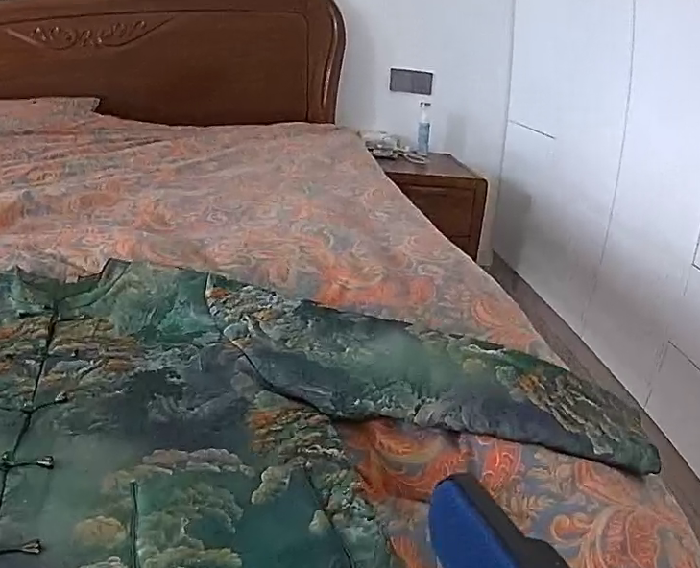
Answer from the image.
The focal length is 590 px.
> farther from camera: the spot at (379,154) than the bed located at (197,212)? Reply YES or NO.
YES
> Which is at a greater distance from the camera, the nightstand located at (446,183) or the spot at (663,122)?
The more distant is the nightstand located at (446,183).
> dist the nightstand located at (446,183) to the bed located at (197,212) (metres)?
It comes to 1.10 metres.
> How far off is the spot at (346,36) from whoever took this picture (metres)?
I'd say 2.05 metres.
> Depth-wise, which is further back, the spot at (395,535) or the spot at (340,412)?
The more distant is the spot at (340,412).
